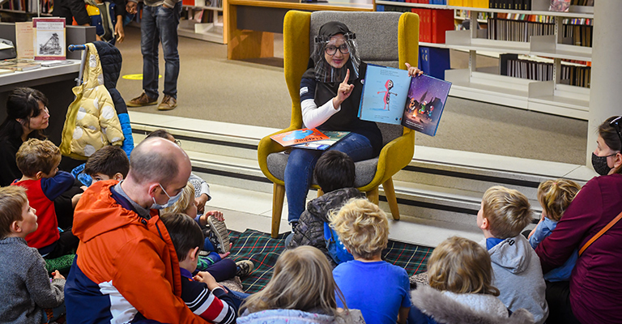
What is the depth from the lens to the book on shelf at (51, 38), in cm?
393.4
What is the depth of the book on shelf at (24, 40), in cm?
401.2
